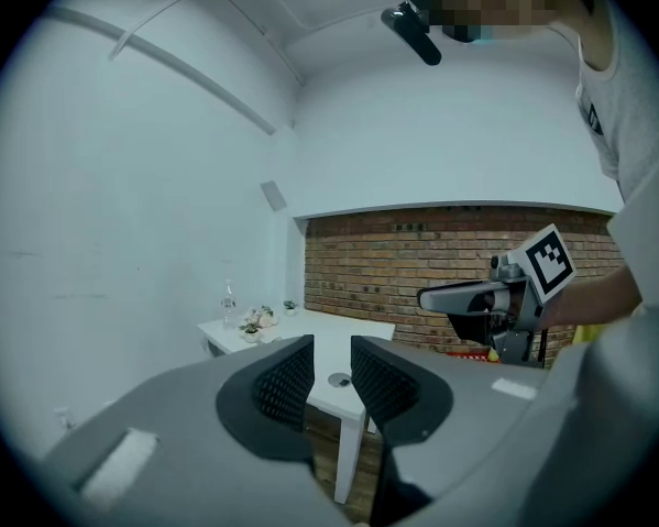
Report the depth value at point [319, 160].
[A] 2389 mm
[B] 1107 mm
[B]
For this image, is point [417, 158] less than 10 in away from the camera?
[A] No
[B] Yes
[A]
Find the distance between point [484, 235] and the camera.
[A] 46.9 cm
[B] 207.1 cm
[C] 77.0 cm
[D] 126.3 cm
[C]
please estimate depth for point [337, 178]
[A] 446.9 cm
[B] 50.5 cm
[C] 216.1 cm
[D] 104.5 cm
[D]
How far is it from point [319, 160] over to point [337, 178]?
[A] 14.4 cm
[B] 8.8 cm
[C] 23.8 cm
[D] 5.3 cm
[C]
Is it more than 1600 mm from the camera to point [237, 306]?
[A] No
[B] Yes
[A]
